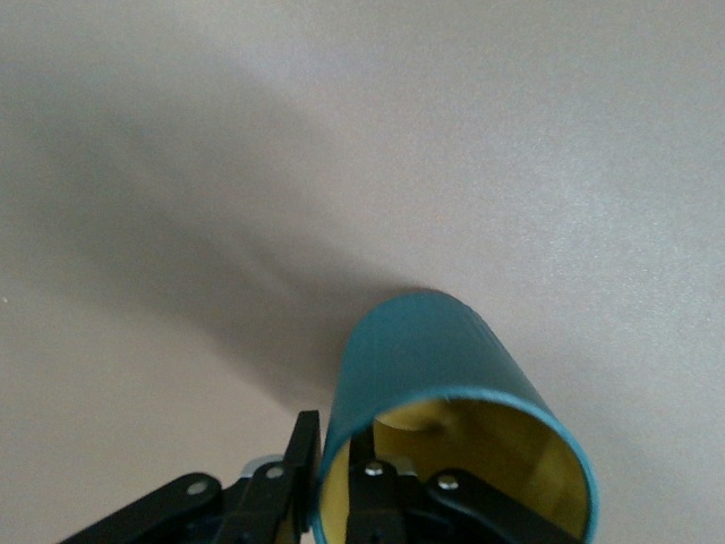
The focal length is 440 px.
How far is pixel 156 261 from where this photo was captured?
0.216m

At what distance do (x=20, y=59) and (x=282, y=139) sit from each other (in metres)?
0.125

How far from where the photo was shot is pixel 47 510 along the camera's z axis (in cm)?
25.7

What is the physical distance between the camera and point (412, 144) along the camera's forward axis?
19.5 cm

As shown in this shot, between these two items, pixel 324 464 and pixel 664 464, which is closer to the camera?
pixel 324 464

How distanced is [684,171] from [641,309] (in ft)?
0.210

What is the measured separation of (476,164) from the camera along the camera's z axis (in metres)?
0.195

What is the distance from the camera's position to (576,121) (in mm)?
187

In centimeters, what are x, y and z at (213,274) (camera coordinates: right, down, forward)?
(-7.5, 0.0, 21.5)

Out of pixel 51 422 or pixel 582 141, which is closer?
pixel 582 141

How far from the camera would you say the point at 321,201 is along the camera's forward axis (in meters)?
0.203

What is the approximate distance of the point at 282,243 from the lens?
209mm

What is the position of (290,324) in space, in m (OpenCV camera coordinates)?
(-0.037, 0.025, 0.218)

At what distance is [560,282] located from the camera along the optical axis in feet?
0.670

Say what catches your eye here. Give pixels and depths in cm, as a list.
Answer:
- cup (442, 408): 20.6 cm

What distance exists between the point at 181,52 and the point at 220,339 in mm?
135

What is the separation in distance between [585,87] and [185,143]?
0.585 ft

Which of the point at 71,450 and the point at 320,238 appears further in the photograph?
the point at 71,450
